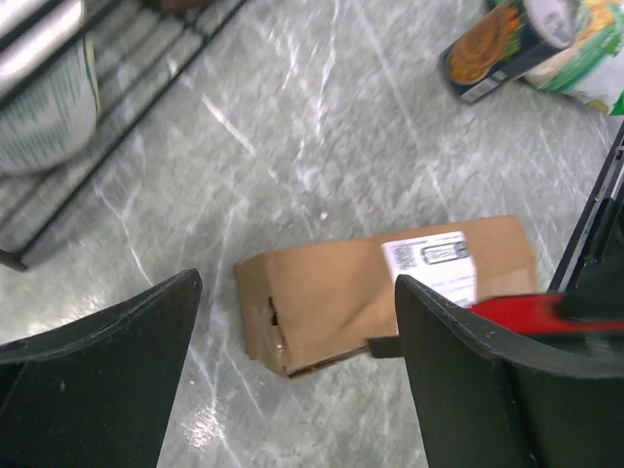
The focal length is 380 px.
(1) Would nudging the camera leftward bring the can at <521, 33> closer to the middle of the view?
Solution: no
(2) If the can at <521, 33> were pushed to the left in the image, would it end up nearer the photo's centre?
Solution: yes
